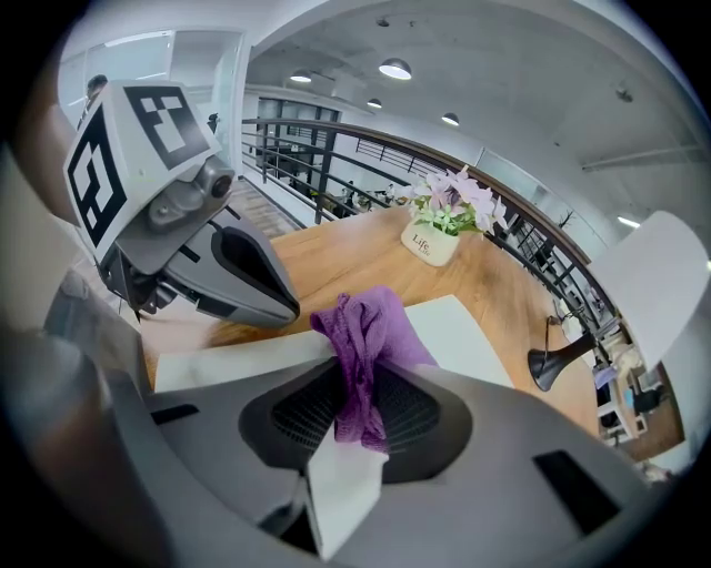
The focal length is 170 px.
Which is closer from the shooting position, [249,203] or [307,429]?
[307,429]

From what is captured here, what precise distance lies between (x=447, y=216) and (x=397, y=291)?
0.154 metres

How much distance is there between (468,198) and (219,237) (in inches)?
12.97

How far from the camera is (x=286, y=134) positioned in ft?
15.244

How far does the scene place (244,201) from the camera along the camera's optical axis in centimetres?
182.1

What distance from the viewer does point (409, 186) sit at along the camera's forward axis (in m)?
0.311

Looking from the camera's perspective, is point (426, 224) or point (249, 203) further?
point (249, 203)

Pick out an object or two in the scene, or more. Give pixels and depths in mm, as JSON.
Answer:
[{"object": "cloth", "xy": [363, 334], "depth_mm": 110}, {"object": "box", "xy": [461, 334], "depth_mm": 171}]

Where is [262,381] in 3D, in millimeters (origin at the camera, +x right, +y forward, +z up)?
(-47, 68, -49)

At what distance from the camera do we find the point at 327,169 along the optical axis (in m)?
1.238

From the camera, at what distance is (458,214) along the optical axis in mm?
254

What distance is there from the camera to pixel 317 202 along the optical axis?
1469mm

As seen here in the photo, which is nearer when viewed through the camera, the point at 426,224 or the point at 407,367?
the point at 407,367

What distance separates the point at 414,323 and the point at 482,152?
6.205 m

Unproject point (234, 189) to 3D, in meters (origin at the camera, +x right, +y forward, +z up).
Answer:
(-1.857, 2.014, 1.376)

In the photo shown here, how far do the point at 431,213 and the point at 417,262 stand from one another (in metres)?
0.117

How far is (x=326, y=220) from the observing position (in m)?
1.631

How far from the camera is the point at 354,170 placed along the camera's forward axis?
4.433 m
